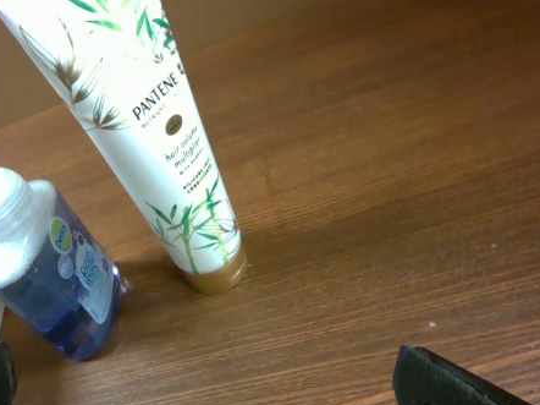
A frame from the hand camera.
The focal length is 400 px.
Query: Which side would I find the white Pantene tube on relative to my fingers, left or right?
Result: Left, as far as I can tell.
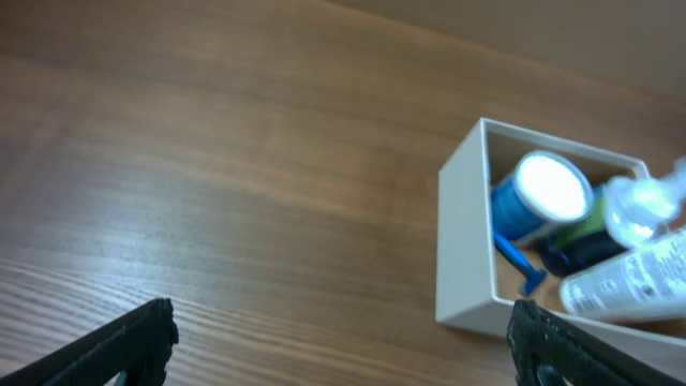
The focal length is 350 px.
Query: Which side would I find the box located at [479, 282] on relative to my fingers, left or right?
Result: Right, as far as I can tell.
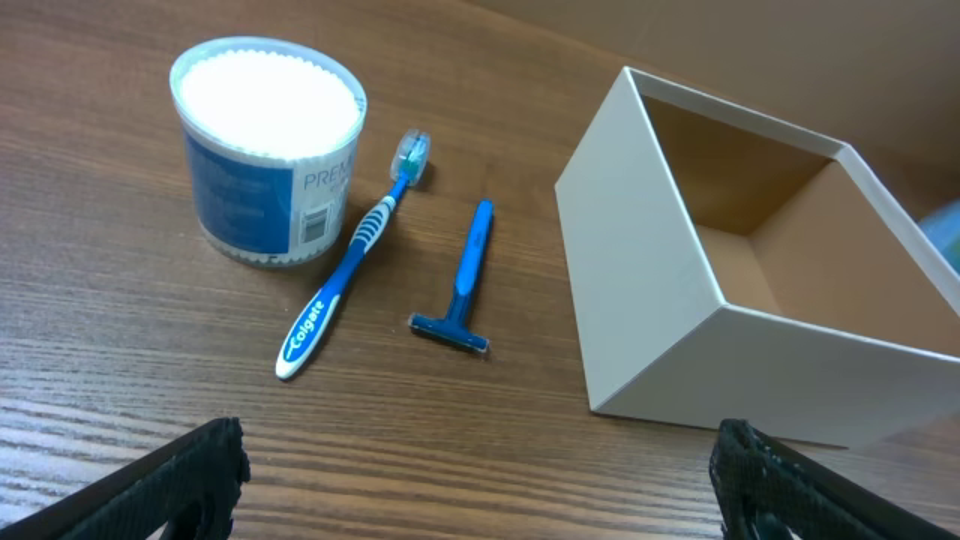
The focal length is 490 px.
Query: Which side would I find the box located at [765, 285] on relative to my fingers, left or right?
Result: Right, as far as I can tell.
